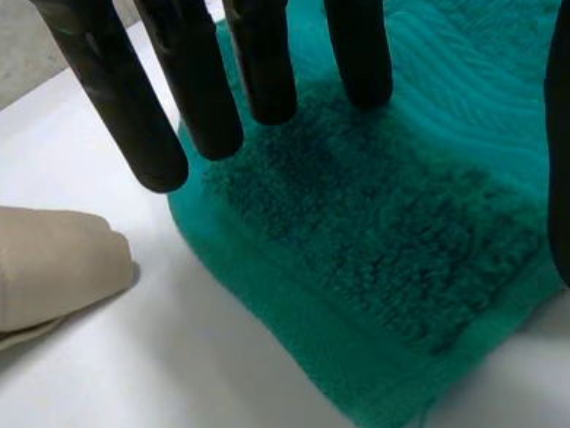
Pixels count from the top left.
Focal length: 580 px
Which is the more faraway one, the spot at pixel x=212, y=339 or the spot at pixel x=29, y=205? spot at pixel x=29, y=205
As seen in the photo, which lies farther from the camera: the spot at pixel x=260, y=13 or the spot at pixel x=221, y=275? spot at pixel x=221, y=275
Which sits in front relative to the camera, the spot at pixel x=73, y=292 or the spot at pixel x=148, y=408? spot at pixel x=148, y=408
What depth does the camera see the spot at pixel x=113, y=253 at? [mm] 186
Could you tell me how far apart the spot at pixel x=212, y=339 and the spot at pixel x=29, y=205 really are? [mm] 190
